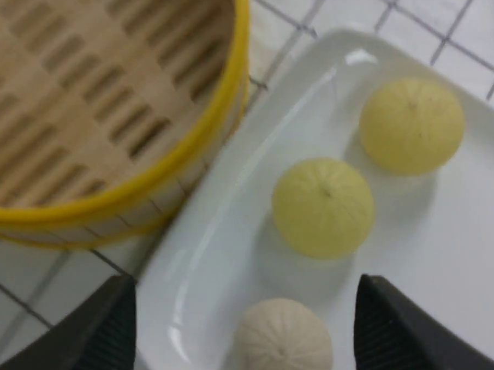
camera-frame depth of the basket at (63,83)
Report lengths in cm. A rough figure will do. Approximately 28 centimetres.
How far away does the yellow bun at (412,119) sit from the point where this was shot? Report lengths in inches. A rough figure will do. Approximately 10 inches.
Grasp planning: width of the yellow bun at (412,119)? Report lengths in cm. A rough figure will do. Approximately 6 centimetres.
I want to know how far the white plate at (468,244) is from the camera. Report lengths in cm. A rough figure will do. Approximately 28 centimetres.
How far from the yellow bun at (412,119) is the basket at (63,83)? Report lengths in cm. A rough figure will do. Approximately 19 centimetres.
